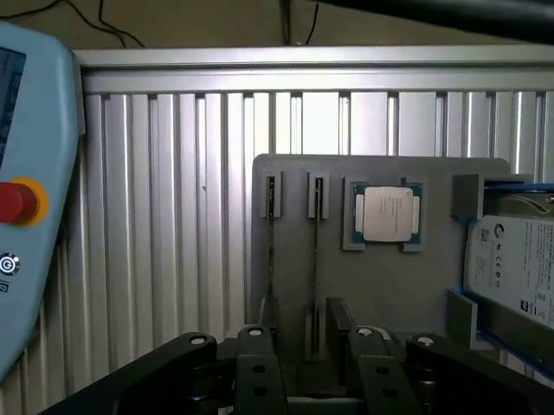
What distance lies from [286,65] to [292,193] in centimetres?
10.6

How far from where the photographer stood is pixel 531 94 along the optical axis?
27.6cm

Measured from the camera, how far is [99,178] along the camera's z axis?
28.9 centimetres

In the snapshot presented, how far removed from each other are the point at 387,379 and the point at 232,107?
248 millimetres

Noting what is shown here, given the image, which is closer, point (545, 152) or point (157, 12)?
point (545, 152)

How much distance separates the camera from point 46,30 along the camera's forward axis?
1.127m

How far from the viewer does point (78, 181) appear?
28.9cm

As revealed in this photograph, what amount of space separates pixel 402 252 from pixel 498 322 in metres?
0.080

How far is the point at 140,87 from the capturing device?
0.931 ft

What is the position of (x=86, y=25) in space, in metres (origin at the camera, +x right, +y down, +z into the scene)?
(-0.629, -0.618, 1.118)

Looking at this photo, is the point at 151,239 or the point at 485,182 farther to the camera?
the point at 151,239

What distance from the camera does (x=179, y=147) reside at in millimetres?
287

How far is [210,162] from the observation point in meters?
0.287

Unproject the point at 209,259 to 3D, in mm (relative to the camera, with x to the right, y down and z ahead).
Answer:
(-57, 41, 290)

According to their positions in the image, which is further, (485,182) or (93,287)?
(93,287)

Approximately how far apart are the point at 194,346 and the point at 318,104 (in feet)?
0.754

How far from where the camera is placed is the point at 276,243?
0.914 ft
